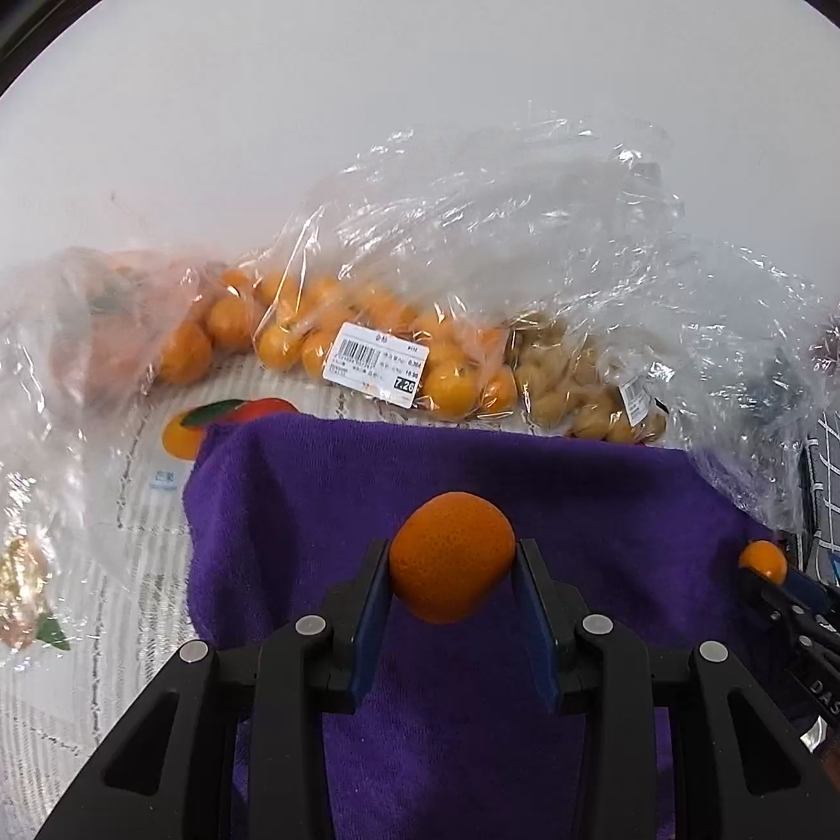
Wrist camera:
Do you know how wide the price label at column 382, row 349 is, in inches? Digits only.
1.5
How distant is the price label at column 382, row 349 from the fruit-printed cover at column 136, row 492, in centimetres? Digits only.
16.5
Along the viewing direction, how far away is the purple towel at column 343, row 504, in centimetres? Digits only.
18.2
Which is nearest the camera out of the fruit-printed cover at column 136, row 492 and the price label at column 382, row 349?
fruit-printed cover
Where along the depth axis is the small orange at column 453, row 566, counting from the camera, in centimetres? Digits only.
10.7
